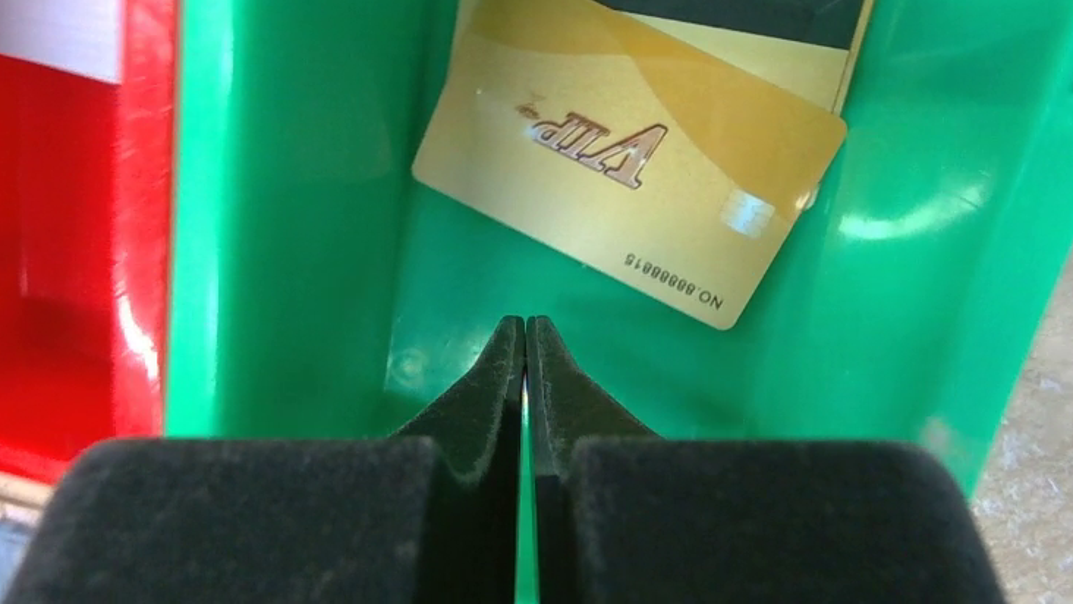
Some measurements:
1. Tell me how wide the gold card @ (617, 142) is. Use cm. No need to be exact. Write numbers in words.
five centimetres
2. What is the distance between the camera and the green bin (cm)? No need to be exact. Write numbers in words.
fourteen centimetres
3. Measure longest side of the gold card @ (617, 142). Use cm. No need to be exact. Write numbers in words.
nine centimetres
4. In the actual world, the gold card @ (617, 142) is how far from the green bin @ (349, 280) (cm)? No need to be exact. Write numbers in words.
seven centimetres
